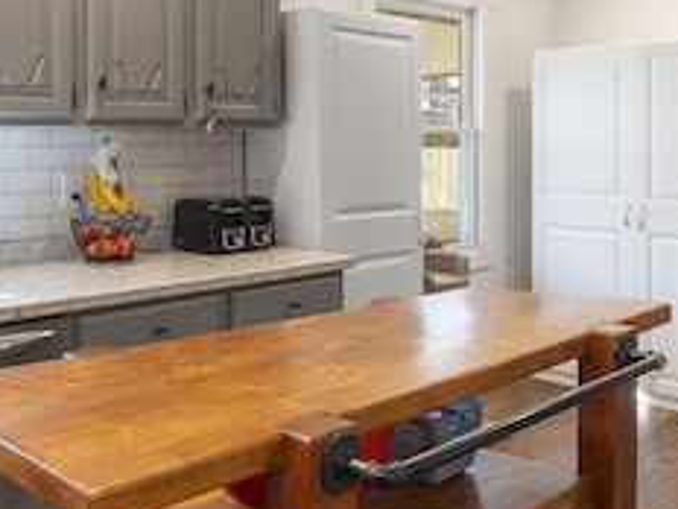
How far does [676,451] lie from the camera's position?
12.7ft

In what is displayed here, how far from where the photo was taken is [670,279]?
4365mm

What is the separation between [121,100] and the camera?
9.43ft

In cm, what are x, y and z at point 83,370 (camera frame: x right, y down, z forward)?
(-35, 15, 124)

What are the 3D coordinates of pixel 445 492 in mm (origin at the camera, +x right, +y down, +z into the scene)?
(167, 363, 1423)

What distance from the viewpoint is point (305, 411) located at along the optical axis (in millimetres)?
1055

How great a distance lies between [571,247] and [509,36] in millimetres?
1306

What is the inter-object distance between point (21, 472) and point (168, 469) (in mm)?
152

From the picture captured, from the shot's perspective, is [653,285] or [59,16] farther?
[653,285]

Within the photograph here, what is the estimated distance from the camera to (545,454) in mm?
3816

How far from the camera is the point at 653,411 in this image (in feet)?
14.6

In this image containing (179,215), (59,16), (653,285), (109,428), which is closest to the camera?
(109,428)

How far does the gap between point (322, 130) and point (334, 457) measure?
2.46 meters

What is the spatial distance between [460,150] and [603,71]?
894 millimetres

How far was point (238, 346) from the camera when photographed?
4.57 ft

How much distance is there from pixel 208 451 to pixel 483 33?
14.2 ft

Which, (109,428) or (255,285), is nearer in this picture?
(109,428)

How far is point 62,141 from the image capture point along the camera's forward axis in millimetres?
3048

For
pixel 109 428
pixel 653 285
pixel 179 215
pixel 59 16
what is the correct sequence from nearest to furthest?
pixel 109 428, pixel 59 16, pixel 179 215, pixel 653 285

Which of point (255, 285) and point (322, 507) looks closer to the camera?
point (322, 507)

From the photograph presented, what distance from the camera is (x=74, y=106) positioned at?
2.77 m

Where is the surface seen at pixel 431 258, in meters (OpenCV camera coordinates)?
(0.49, 0.00, 4.69)

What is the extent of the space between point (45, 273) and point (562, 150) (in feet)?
9.57
